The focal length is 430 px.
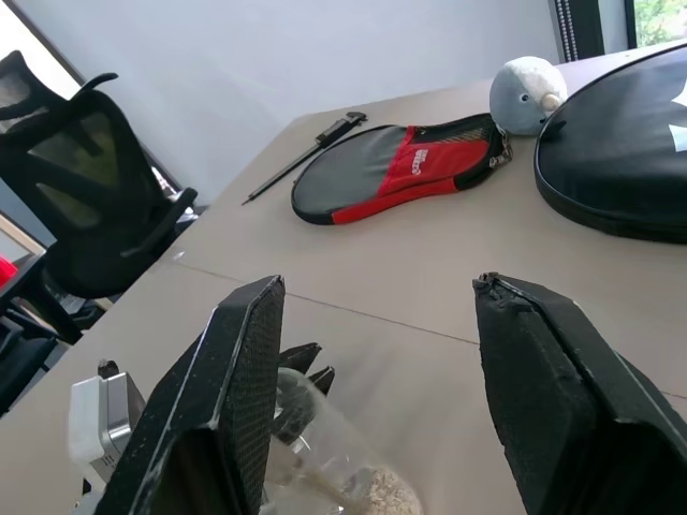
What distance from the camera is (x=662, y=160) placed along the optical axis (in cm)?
28.0

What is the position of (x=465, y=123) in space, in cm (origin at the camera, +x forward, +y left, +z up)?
(44.9, -13.4, 14.4)

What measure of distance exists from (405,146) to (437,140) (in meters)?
0.040

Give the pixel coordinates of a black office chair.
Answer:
(87, 182)

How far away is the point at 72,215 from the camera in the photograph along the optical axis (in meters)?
1.098

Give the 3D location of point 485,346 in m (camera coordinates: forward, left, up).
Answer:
(0.092, -0.032, -0.019)

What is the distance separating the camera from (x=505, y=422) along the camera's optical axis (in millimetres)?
79

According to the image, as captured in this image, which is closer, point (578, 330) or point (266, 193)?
point (578, 330)

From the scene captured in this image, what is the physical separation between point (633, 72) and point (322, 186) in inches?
12.81

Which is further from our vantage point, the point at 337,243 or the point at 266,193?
the point at 266,193

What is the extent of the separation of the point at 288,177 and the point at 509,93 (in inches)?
13.97

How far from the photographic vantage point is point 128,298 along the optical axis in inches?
25.48

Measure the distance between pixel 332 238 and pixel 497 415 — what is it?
1.276ft

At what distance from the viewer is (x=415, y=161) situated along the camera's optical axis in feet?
1.465

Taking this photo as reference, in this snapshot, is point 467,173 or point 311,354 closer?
point 311,354

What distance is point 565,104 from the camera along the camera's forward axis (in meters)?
0.376

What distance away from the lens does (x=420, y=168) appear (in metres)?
0.437

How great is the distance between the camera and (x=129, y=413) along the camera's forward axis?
0.635ft
